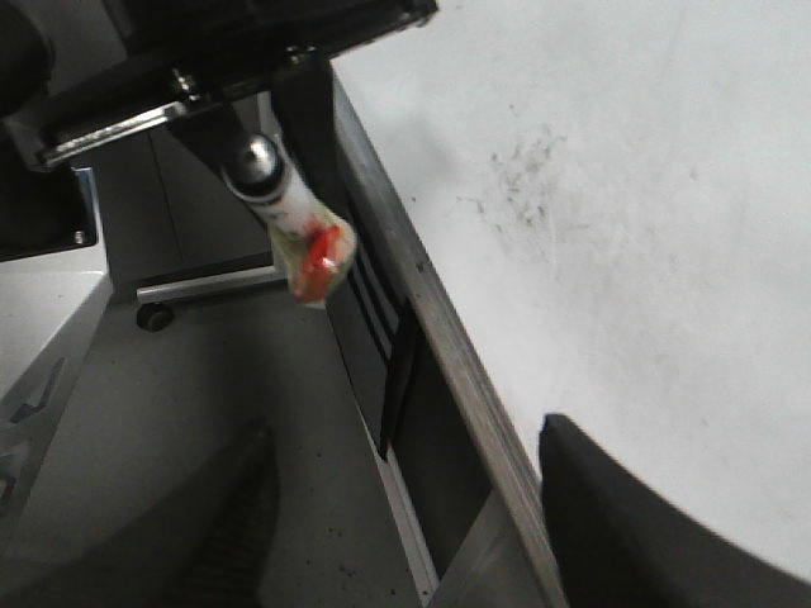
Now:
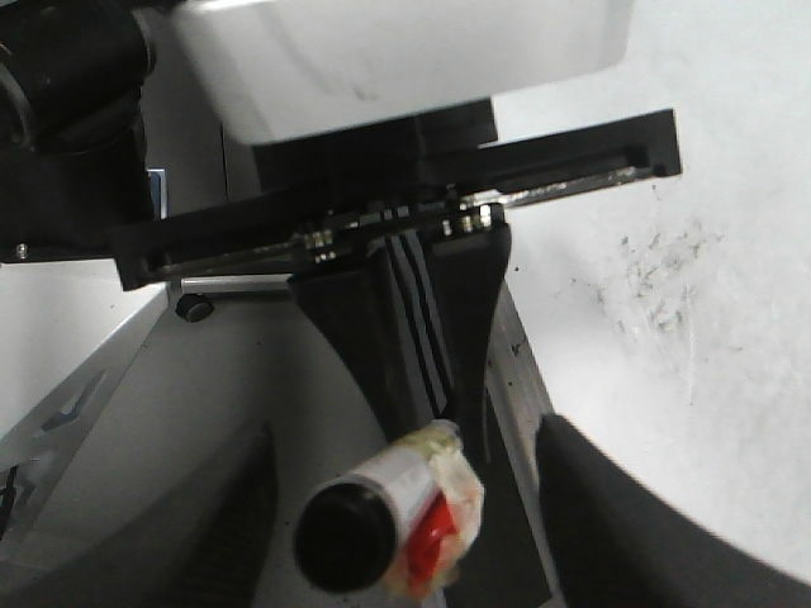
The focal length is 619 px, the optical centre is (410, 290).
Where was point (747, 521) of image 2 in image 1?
[603, 358]
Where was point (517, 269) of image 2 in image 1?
[414, 199]
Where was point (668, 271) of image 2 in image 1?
[529, 175]
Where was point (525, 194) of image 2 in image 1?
moved
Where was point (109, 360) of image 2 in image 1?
[66, 348]
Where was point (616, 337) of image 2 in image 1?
[496, 238]
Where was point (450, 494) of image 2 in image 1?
moved
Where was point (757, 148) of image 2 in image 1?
[586, 58]
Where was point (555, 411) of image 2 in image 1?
[456, 309]
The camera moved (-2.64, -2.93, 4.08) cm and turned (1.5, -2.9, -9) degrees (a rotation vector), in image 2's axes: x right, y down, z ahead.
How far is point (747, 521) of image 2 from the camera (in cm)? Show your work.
In image 1: (603, 358)
Lens distortion: small
Without the rotation = (603, 358) rotated by (-1.5, 2.9, 9) degrees = (624, 408)
Disparity in x = 624 - 747 = -123 px
Pixels from centre = 624 - 410 = 214 px
Depth = (focal length × move right - pixels from centre × move ahead) / disparity = (619 × (-2.64) - 214 × 4.08) / (-123) = (-1634.16 - 873.12) / (-123) = -2507.28 / (-123) = 20.4 cm
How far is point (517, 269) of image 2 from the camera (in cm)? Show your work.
In image 1: (414, 199)
Lens distortion: small
Without the rotation = (414, 199) rotated by (-1.5, 2.9, 9) degrees = (458, 219)
Disparity in x = 458 - 517 = -59 px
Pixels from centre = 458 - 410 = 48 px
Depth = (focal length × move right - pixels from centre × move ahead) / disparity = (619 × (-2.64) - 48 × 4.08) / (-59) = (-1634.16 - 195.84) / (-59) = -1830 / (-59) = 31.0 cm
